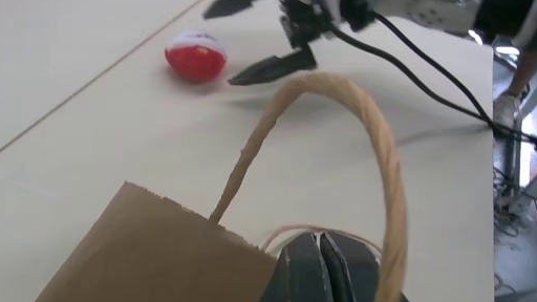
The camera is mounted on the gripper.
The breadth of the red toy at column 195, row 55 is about 5.5 centimeters.
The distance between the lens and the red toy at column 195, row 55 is 40.4 centimeters.
